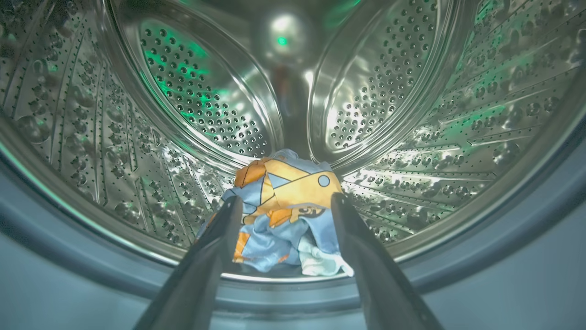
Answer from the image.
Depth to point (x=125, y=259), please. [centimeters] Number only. 15.4
